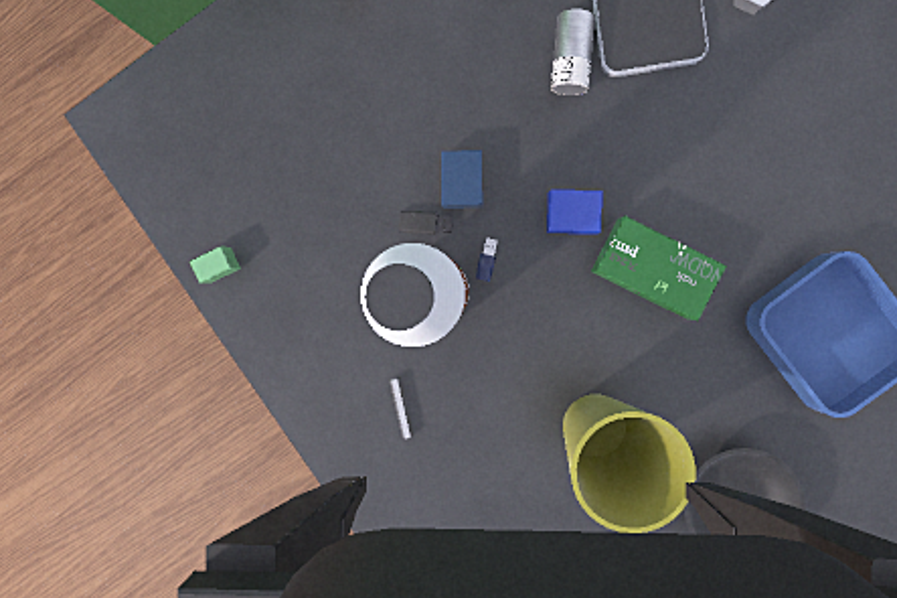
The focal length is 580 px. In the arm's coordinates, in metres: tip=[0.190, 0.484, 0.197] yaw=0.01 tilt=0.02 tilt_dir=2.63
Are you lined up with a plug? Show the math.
Plug: pixel (486, 260)
Going straight down, the gripper lands at: (496, 355)
Gap right in the picture ≈ -0.007 m
Gap up in the picture ≈ 0.069 m
Picture right, in the arm's axes = (cos(yaw), sin(yaw)) = (cos(0.01), sin(0.01)) = (1.000, 0.010)
Picture up, in the arm's axes = (-sin(yaw), cos(yaw)) = (-0.010, 1.000)
Move = gap right * picture right + gap up * picture up = -0.007 * (1.000, 0.010) + 0.069 * (-0.010, 1.000) = (-0.008, 0.069) m
New position = tip + move = (0.190, 0.484) + (-0.008, 0.069) = (0.182, 0.553) m
Distance to move = sqrt((-0.008)^2 + 0.069^2) = 0.069 m
Lined up (within 0.02 m)? 0.069 >= 0.02, so no
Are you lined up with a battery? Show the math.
Battery: pixel (572, 51)
Going straight down, the gripper lands at: (496, 355)
Gap right in the picture ≈ 0.049 m
Gap up in the picture ≈ 0.211 m
Picture right, in the arm's axes = (cos(yaw), sin(yaw)) = (cos(0.01), sin(0.01)) = (1.000, 0.010)
Picture up, in the arm's axes = (-sin(yaw), cos(yaw)) = (-0.010, 1.000)
Move = gap right * picture right + gap up * picture up = 0.049 * (1.000, 0.010) + 0.211 * (-0.010, 1.000) = (0.047, 0.211) m
New position = tip + move = (0.190, 0.484) + (0.047, 0.211) = (0.237, 0.695) m
Distance to move = sqrt(0.047^2 + 0.211^2) = 0.216 m
Lined up (within 0.02 m)? 0.216 >= 0.02, so no
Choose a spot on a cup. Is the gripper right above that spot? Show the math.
Cup: pixel (626, 465)
Going straight down, the gripper lands at: (496, 355)
Gap right in the picture ≈ 0.089 m
Gap up in the picture ≈ -0.071 m
Picture right, in the arm's axes = (cos(yaw), sin(yaw)) = (cos(0.01), sin(0.01)) = (1.000, 0.010)
Picture up, in the arm's axes = (-sin(yaw), cos(yaw)) = (-0.010, 1.000)
Move = gap right * picture right + gap up * picture up = 0.089 * (1.000, 0.010) + (-0.071) * (-0.010, 1.000) = (0.090, -0.070) m
New position = tip + move = (0.190, 0.484) + (0.090, -0.070) = (0.280, 0.414) m
Distance to move = sqrt(0.090^2 + (-0.070)^2) = 0.114 m
Lined up (within 0.02 m)? 0.114 >= 0.02, so no
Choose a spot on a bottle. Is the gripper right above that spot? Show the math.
Bottle: pixel (412, 294)
Going straight down, the gripper lands at: (496, 355)
Gap right in the picture ≈ -0.043 m
Gap up in the picture ≈ 0.047 m
Picture right, in the arm's axes = (cos(yaw), sin(yaw)) = (cos(0.01), sin(0.01)) = (1.000, 0.010)
Picture up, in the arm's axes = (-sin(yaw), cos(yaw)) = (-0.010, 1.000)
Move = gap right * picture right + gap up * picture up = -0.043 * (1.000, 0.010) + 0.047 * (-0.010, 1.000) = (-0.043, 0.047) m
New position = tip + move = (0.190, 0.484) + (-0.043, 0.047) = (0.147, 0.531) m
Distance to move = sqrt((-0.043)^2 + 0.047^2) = 0.064 m
Lined up (within 0.02 m)? 0.064 >= 0.02, so no
